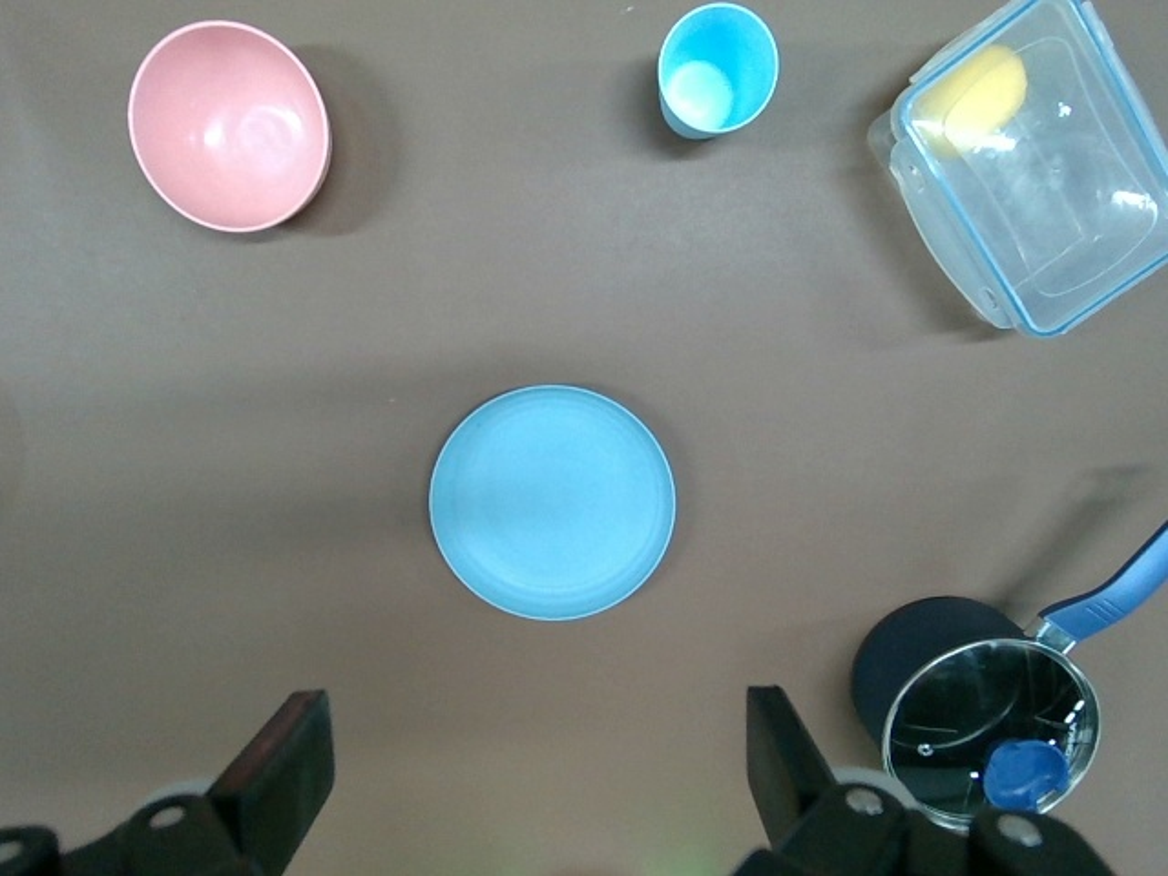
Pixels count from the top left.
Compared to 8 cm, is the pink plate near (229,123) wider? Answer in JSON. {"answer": true}
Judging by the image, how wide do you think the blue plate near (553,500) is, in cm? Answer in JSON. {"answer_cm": 19.9}
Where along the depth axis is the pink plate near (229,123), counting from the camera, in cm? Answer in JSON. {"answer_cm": 52.5}
